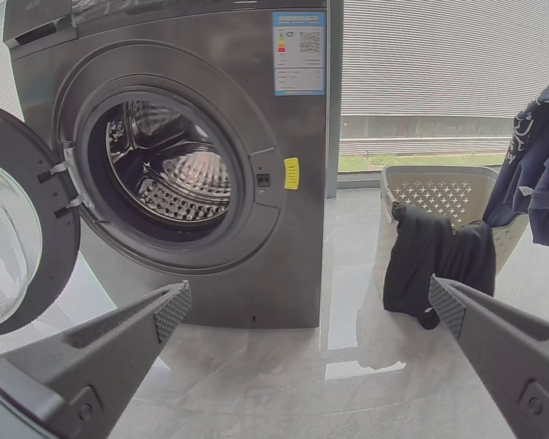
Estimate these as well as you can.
Estimate depth: the spot at (441, 220). Reply in plain English. -> It's 45.3 centimetres away.
What's the depth of the spot at (468, 302) in this frame? Reply in plain English. -> I'd say 7.2 centimetres.
Tell me the distance between the camera and the spot at (336, 358). Reply in plain English. -> Around 61.8 centimetres.
As seen in the photo, which lies farther from the camera: the spot at (428, 129) or the spot at (83, 113)? Reply in plain English. -> The spot at (428, 129) is farther.
Estimate the distance from the camera to the spot at (269, 140). Reply in plain English. -> Roughly 36.2 centimetres from the viewpoint.
How much distance separates the camera from the spot at (232, 114)? Reply in plain English. -> Roughly 34.4 centimetres from the viewpoint.
